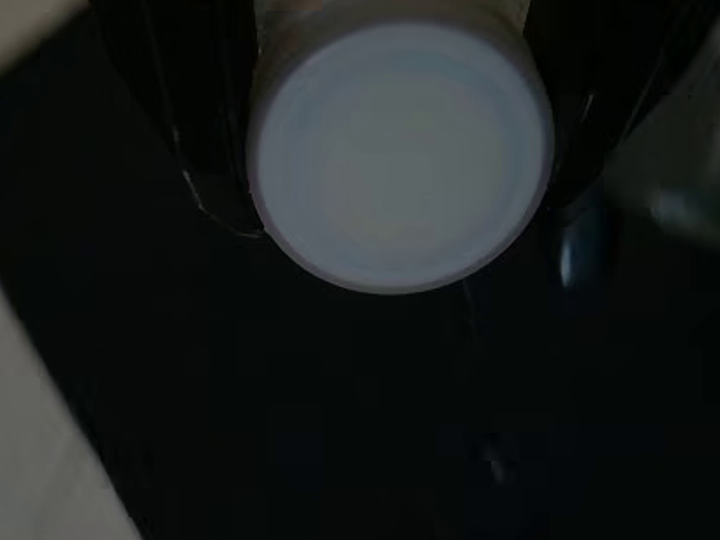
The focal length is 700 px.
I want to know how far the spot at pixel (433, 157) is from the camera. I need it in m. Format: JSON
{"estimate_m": 0.080}
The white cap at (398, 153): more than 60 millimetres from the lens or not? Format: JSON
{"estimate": true}
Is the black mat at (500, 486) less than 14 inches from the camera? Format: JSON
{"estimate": false}
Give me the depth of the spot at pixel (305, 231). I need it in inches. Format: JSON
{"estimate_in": 3.3}
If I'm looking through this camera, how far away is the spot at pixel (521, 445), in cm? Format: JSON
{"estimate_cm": 64.5}
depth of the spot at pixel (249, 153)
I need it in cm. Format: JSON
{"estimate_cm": 7.8}
